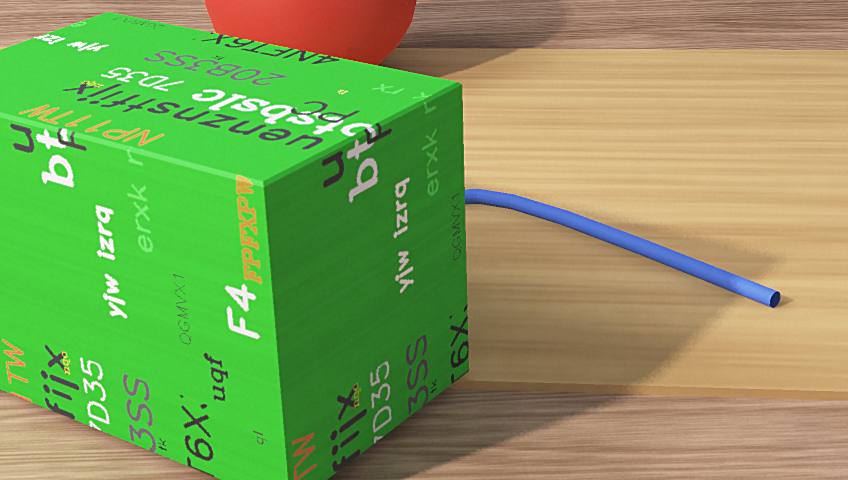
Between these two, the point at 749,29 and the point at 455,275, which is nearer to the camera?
the point at 455,275

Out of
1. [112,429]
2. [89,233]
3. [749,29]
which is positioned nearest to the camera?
[89,233]

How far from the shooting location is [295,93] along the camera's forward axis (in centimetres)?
35.1

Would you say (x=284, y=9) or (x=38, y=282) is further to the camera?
(x=284, y=9)

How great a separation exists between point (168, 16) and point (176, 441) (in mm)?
375

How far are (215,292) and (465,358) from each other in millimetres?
84

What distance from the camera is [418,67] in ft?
1.991

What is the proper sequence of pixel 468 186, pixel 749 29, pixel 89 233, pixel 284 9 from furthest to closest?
pixel 749 29 → pixel 284 9 → pixel 468 186 → pixel 89 233

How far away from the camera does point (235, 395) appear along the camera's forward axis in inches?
13.09

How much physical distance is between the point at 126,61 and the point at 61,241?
0.173 ft

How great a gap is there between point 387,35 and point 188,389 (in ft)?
0.832

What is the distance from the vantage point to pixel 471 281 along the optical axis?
1.426 feet

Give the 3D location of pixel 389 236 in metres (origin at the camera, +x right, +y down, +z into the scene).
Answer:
(-0.008, -0.001, 0.344)

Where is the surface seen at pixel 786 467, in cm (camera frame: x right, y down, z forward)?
(8.3, 5.2, 34.9)

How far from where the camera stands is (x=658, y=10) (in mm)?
675

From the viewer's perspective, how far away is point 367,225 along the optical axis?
336mm

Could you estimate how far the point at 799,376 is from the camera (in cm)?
38.1

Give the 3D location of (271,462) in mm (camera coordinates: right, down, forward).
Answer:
(-33, 48, 334)

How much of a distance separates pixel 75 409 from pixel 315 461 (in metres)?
0.068

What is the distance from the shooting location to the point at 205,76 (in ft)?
1.193

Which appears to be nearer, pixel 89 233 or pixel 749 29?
pixel 89 233

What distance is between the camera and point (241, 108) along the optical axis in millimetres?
343
